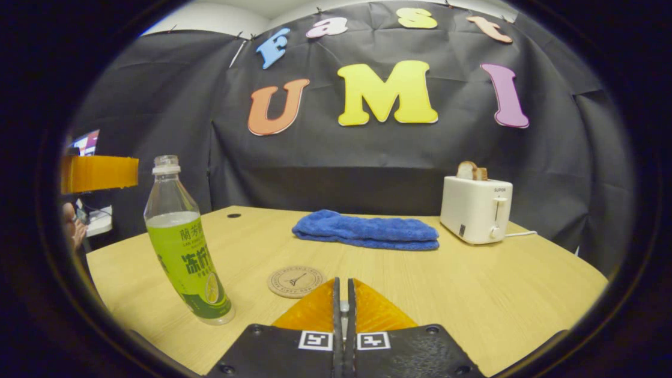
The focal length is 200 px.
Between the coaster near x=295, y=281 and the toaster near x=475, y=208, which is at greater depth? the toaster
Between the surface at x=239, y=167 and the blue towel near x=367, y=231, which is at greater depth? the surface at x=239, y=167
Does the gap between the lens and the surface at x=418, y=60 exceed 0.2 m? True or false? true
